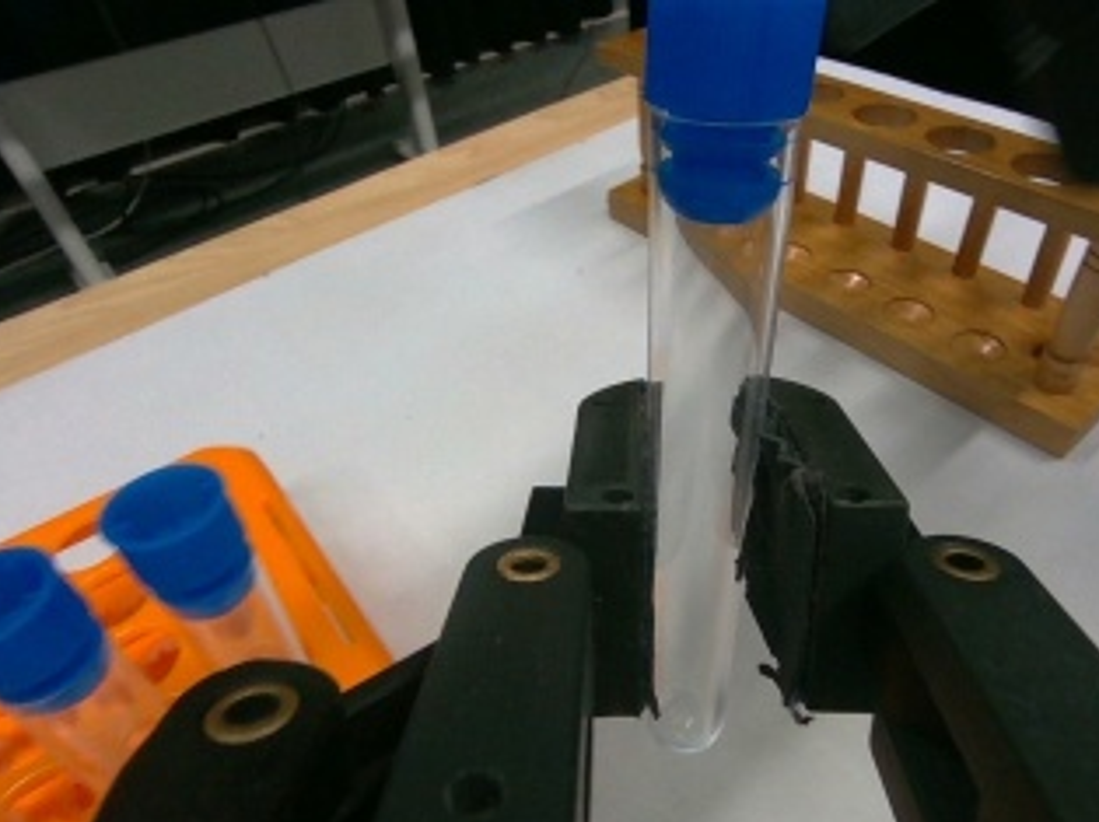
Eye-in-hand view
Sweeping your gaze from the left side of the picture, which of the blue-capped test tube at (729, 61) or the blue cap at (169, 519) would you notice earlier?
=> the blue cap
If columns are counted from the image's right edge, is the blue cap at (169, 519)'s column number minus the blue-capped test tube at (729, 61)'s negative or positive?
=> positive
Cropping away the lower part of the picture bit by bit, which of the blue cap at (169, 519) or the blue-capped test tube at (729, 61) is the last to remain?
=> the blue-capped test tube
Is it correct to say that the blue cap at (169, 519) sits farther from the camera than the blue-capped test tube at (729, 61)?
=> yes
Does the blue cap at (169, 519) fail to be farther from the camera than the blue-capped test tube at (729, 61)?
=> no
